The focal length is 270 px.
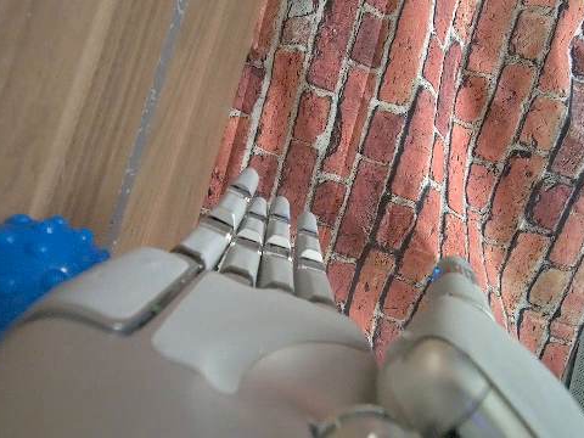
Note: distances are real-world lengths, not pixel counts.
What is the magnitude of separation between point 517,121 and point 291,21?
1.602 feet

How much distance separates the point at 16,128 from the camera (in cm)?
14.0

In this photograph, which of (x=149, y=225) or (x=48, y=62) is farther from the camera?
(x=149, y=225)

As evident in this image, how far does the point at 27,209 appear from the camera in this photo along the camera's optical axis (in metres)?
0.158

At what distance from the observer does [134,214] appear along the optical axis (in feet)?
0.906

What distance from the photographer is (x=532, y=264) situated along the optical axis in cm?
57.1

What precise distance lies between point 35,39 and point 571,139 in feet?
2.533

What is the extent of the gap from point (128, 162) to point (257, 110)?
1.112ft

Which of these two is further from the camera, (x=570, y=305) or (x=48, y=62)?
(x=570, y=305)

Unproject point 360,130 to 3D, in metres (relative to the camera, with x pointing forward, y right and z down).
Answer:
(0.509, 0.130, -0.153)

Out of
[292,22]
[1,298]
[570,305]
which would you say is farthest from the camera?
[570,305]

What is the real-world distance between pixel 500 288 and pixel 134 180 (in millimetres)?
717

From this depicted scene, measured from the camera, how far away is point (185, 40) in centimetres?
28.1

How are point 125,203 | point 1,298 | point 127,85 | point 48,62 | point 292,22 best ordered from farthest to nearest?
1. point 292,22
2. point 125,203
3. point 127,85
4. point 48,62
5. point 1,298

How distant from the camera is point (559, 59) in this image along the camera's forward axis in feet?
1.708

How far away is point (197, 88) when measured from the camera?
343 mm

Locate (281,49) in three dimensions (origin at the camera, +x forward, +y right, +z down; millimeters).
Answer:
(519, -18, -294)

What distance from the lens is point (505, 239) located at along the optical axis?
57.6 cm

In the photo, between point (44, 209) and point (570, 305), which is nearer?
point (44, 209)

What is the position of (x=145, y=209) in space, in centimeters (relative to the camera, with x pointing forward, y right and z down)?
(29.5, -15.5, -0.8)

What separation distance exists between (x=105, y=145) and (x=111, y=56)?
0.184 ft

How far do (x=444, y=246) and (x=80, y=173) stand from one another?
0.559 meters

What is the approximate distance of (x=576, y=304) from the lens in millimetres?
573
